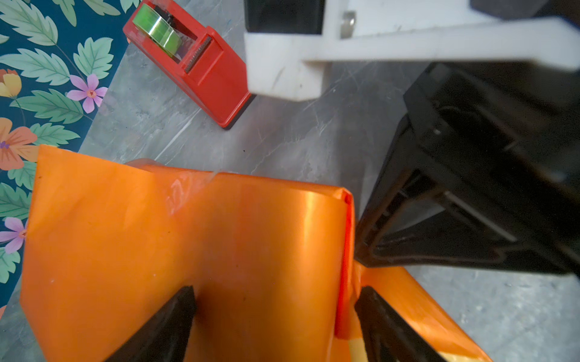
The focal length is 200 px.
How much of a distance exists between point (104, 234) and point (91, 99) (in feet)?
1.253

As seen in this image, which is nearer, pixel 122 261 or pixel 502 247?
pixel 502 247

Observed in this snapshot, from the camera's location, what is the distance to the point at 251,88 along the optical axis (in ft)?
0.277

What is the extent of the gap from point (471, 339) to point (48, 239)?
255 millimetres

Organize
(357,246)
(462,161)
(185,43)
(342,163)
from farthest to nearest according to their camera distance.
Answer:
1. (185,43)
2. (342,163)
3. (357,246)
4. (462,161)

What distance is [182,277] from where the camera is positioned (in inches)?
3.93

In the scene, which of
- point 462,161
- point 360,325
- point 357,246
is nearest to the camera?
point 462,161

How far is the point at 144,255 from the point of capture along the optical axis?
11.5cm

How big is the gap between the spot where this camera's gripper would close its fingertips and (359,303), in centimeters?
3.9

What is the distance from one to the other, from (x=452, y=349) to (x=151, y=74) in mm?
419

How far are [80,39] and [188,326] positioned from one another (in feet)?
1.616

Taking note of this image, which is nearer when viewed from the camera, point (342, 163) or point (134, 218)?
point (134, 218)

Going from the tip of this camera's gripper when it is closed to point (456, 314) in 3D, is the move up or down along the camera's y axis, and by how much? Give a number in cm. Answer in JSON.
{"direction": "down", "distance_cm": 1.8}

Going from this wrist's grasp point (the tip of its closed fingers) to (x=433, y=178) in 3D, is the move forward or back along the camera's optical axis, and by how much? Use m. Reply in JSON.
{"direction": "back", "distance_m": 0.028}

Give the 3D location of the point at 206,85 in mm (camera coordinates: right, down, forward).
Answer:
(-62, -79, 174)

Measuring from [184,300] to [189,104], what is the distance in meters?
0.232

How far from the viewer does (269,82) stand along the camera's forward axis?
0.261ft

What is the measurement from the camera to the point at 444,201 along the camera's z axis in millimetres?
72

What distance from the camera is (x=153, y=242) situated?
0.379 feet

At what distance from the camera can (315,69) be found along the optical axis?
73 mm

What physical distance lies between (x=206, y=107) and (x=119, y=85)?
0.891 feet

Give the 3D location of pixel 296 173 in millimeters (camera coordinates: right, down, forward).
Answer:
(15, -8, 173)

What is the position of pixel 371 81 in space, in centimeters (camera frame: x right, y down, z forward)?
(7.6, -7.9, 16.6)

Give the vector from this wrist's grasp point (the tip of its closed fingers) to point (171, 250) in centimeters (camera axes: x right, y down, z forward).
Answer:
(-5.6, -1.8, 1.3)

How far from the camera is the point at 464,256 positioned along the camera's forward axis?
3.37 inches

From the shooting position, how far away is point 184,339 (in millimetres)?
70
